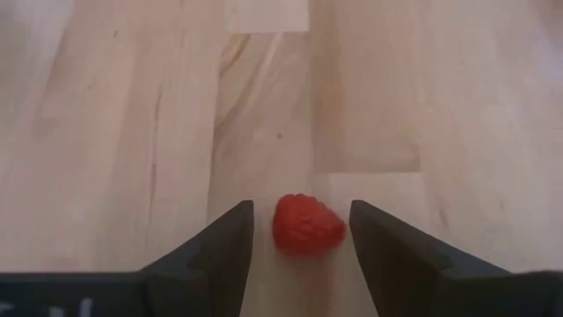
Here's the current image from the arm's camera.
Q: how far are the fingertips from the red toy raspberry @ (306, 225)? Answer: About 7 millimeters.
